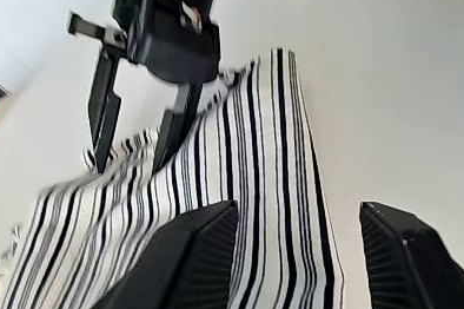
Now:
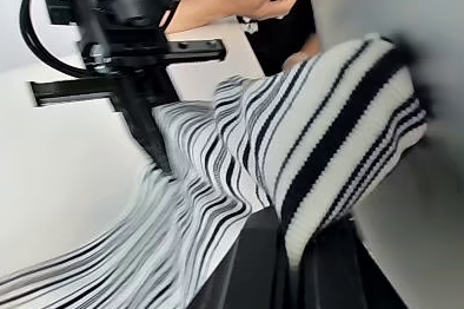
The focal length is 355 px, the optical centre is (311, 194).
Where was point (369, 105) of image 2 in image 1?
moved
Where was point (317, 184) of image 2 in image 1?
moved
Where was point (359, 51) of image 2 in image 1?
moved
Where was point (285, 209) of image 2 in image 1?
moved
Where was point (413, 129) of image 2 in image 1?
moved
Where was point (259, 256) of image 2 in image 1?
on the gripper
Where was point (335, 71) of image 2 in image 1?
moved
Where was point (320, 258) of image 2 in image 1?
moved
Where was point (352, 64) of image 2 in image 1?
moved
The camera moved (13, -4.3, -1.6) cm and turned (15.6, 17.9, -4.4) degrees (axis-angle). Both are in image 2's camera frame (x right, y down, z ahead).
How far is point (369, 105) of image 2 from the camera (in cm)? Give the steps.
Match in image 1: it moved, so can't triangulate
Depth ≈ 7.2 cm
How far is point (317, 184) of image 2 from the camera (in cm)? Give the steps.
Match in image 1: it moved, so can't triangulate
Depth ≈ 7.0 cm
